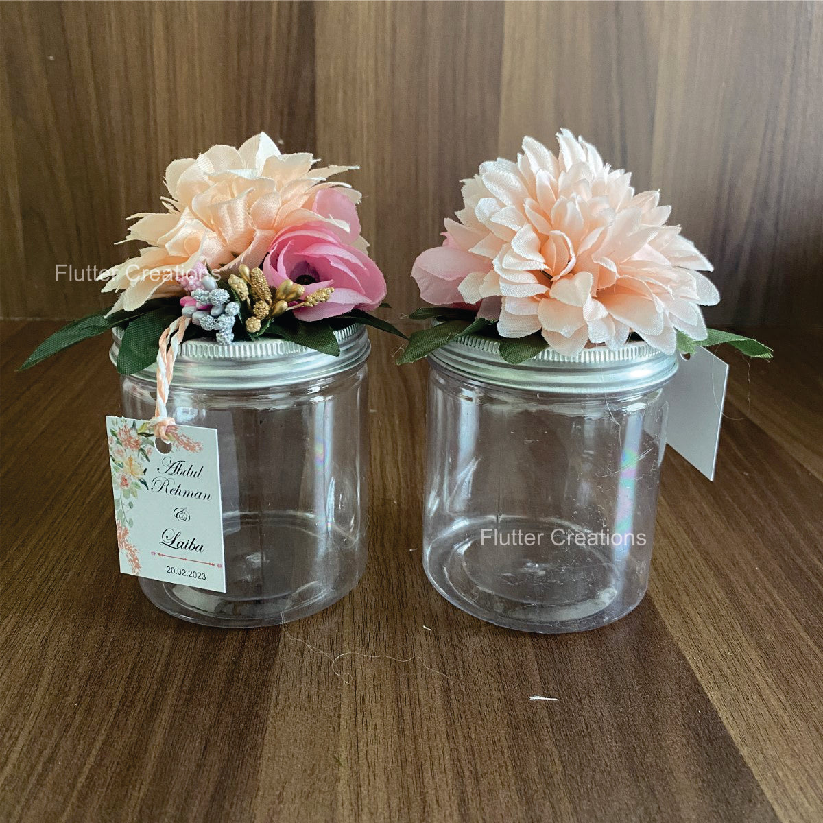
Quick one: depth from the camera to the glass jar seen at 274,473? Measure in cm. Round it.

38 centimeters, roughly.

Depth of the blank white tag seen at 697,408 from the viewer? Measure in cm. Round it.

Roughly 37 centimeters from the viewpoint.

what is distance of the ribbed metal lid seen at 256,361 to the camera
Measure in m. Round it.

The depth is 0.34 meters.

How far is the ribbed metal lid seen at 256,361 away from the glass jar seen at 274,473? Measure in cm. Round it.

About 6 centimeters apart.

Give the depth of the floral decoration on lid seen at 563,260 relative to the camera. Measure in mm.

Somewhere near 332 millimeters.

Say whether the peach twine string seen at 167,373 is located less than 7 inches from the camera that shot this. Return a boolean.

false

